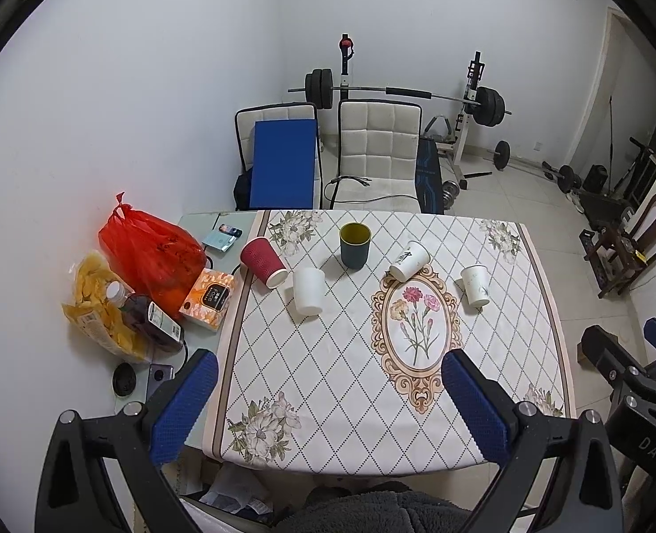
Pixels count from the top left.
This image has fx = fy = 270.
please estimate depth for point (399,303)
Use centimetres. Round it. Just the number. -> 61
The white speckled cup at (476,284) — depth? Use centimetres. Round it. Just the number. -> 57
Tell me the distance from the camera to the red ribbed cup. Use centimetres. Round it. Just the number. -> 62
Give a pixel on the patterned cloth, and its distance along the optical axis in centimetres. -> (339,368), 53 centimetres
